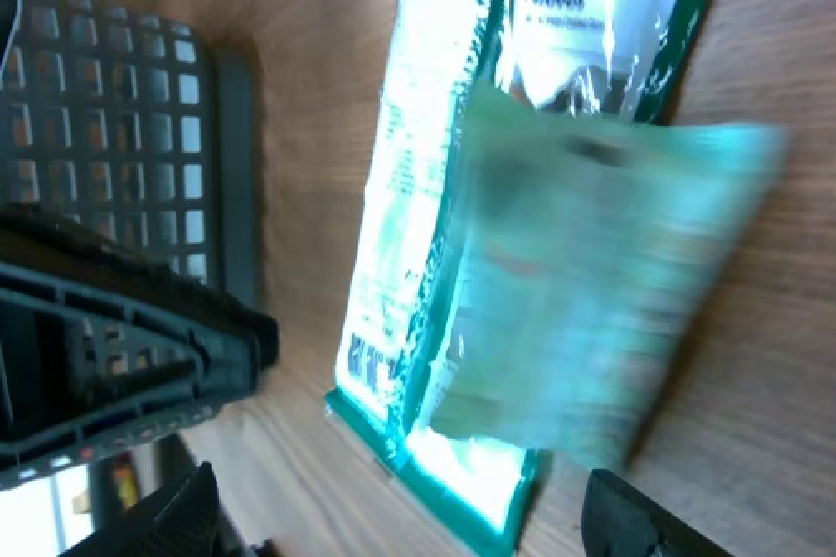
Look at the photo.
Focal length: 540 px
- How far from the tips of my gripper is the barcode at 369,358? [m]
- 0.186 metres
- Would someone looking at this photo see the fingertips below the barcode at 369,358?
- yes
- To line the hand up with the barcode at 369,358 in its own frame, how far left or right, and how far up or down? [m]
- left 0.017 metres, down 0.075 metres
